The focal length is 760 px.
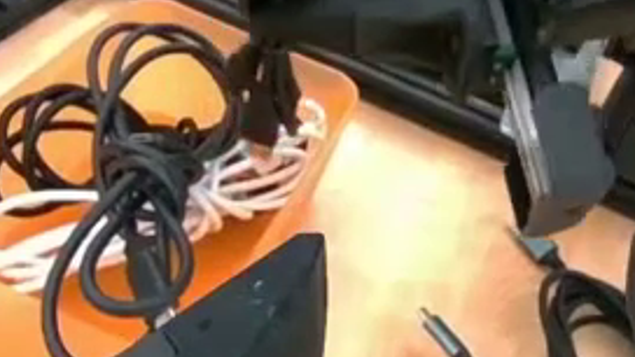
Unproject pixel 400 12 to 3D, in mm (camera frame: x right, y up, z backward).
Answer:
(28, 55, -246)

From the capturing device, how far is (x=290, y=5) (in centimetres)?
25.6

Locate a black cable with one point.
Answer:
(143, 183)

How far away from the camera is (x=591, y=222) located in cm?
42.8

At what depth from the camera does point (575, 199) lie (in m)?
0.209

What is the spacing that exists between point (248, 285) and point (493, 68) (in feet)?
0.543

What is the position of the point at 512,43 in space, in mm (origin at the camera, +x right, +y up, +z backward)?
(60, 42, -225)

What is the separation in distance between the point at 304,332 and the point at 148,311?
162 mm

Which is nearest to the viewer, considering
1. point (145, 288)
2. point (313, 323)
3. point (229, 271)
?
point (313, 323)

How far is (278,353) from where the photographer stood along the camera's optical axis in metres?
0.082

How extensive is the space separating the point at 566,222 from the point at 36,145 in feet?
0.691

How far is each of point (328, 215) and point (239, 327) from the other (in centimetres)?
31.6

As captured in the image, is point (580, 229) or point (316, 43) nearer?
point (316, 43)

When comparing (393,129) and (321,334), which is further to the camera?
(393,129)

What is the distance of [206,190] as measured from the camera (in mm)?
336

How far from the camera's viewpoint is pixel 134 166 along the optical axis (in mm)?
279

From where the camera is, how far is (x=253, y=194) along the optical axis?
1.111 ft

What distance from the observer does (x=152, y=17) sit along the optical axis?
15.07 inches
